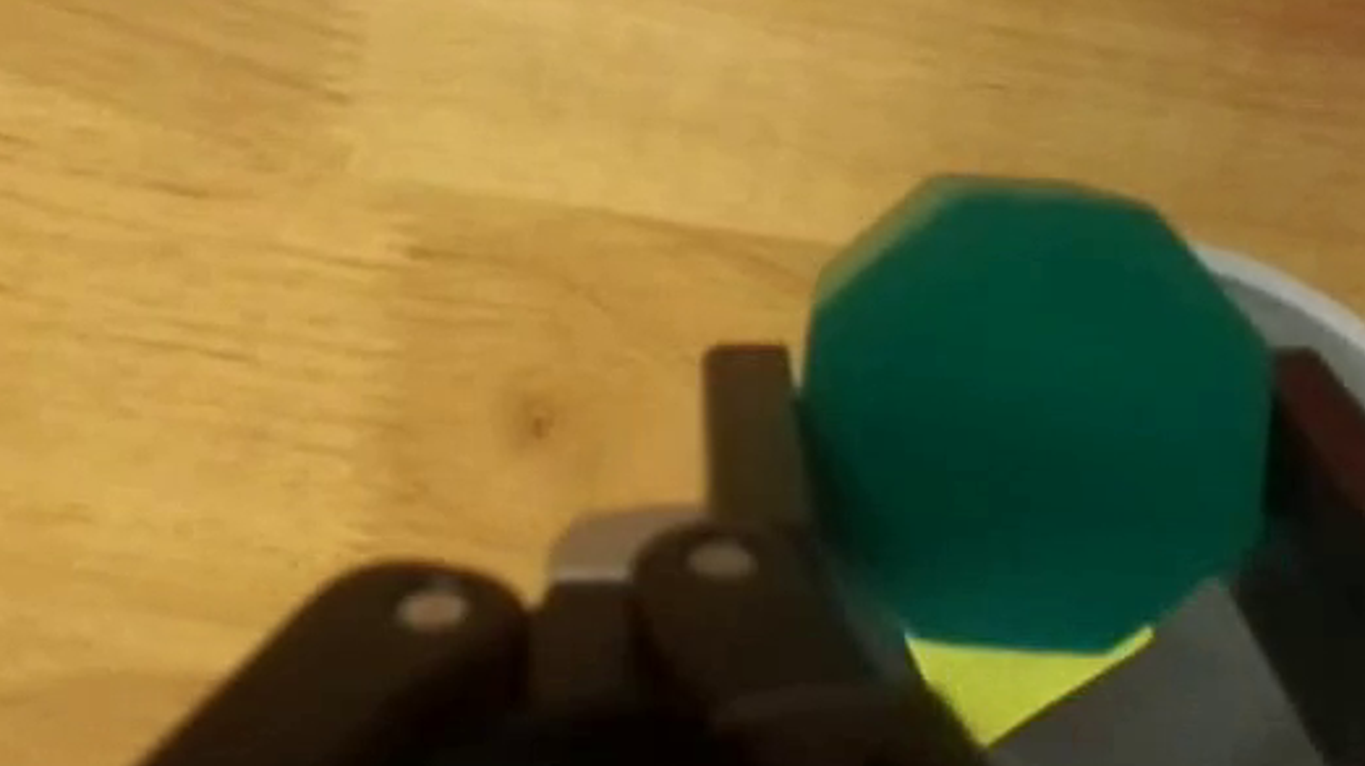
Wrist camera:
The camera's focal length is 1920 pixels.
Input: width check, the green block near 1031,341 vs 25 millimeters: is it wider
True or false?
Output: True
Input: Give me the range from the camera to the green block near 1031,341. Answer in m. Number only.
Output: 0.154
